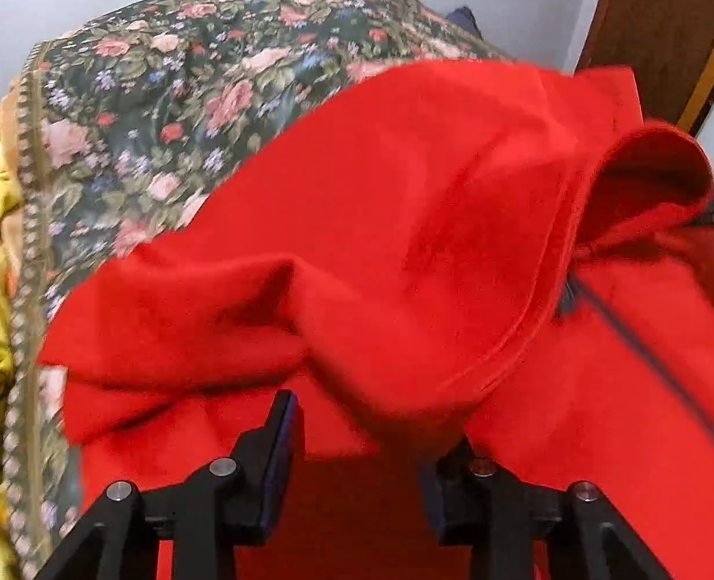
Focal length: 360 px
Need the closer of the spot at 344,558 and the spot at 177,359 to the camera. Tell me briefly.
The spot at 344,558 is nearer the lens.
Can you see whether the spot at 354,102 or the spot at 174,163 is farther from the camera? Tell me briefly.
The spot at 174,163.
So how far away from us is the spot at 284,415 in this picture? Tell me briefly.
Maybe 95 mm.
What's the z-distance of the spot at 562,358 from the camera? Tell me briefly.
Roughly 122 mm from the viewpoint.
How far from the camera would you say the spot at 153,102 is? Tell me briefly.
312 mm, roughly.
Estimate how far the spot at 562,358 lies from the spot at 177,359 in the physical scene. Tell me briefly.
I'd say 162 mm.
